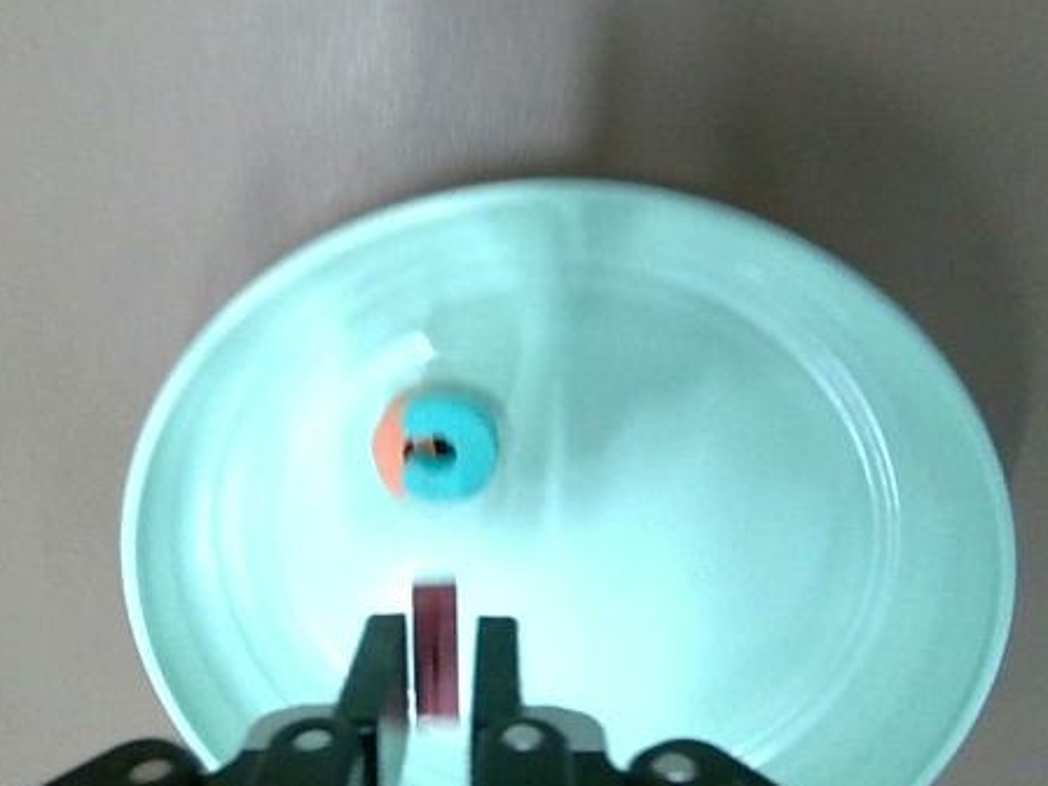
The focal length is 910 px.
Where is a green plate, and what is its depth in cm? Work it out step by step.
Pixel: (740, 527)
Opposite edges: (138, 444), (1010, 537)
Apparent size = √((1010 − 138)² + (537 − 444)²) = 877 px
Actual size ≈ 18.6 cm
Depth = focal length × actual size ÷ apparent size = 910 × 18.6 ÷ 877 = 19.3 cm
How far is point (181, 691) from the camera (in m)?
0.222
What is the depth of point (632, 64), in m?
0.186
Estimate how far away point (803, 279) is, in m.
0.176
